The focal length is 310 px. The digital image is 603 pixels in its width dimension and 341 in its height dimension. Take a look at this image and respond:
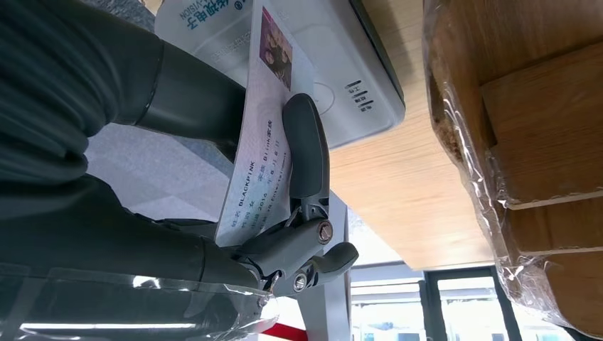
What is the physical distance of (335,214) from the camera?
1488 millimetres

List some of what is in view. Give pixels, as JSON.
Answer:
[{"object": "reader", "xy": [313, 65]}, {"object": "pale printed ID card", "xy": [261, 124]}]

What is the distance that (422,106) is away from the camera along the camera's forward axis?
0.208 m
